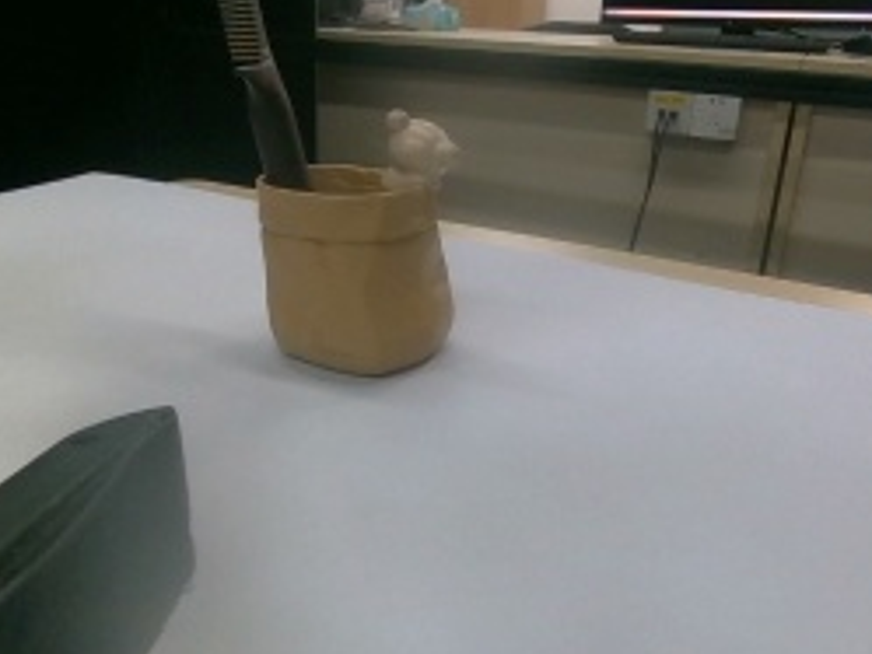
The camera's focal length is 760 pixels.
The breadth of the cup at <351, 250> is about 3 in.
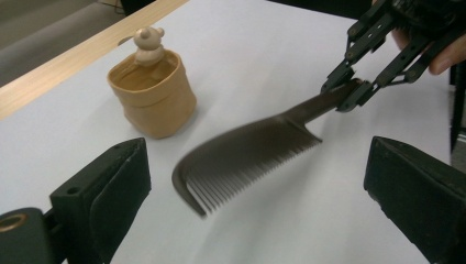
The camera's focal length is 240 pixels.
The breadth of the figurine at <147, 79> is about 3 in.
